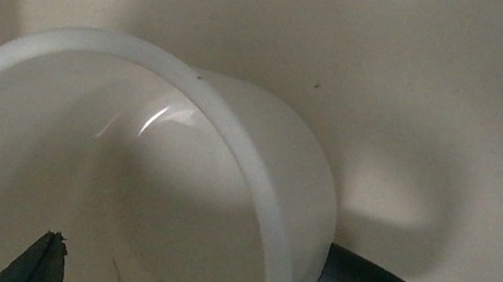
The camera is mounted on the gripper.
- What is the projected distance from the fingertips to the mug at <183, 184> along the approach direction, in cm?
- Around 8 cm to go.
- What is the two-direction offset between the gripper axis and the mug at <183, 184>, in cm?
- It's 2 cm to the left and 5 cm down.
